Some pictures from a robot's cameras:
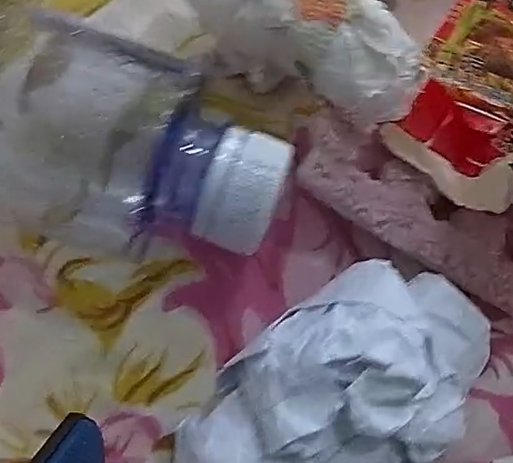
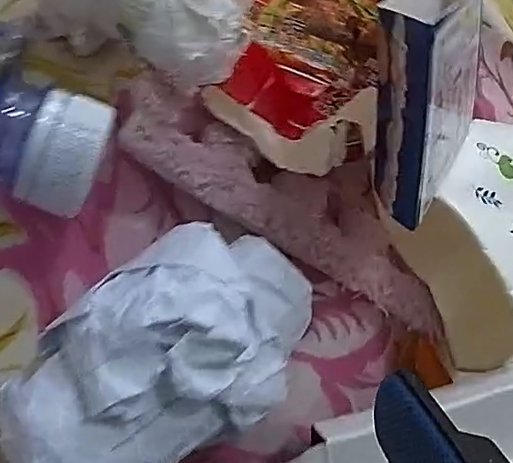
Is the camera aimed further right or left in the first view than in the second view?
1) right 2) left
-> 2)
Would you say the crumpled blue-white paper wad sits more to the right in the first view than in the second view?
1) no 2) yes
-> 2)
